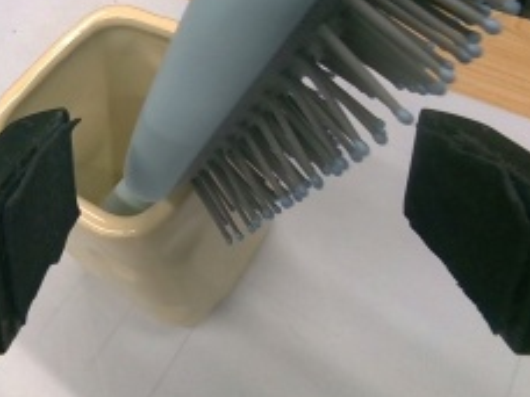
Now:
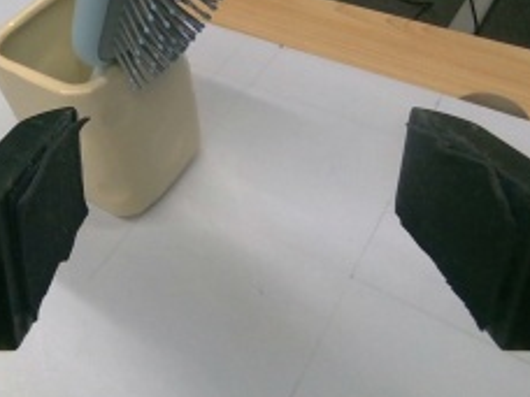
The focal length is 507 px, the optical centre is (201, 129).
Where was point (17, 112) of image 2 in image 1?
hidden
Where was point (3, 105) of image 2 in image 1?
hidden
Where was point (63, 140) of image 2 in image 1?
on the gripper
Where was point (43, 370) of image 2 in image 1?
out of view
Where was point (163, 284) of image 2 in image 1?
out of view
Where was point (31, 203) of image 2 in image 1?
on the gripper
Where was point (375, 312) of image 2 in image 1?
out of view
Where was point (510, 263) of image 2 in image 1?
on the gripper
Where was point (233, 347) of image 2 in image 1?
out of view
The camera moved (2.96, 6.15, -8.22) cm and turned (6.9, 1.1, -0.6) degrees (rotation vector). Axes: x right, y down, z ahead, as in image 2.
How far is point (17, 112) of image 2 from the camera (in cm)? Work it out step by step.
Match in image 1: hidden, so can't triangulate
Estimated depth ~ 25.9 cm
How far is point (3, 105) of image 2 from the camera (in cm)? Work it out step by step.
Match in image 1: hidden, so can't triangulate
Estimated depth ~ 38.4 cm
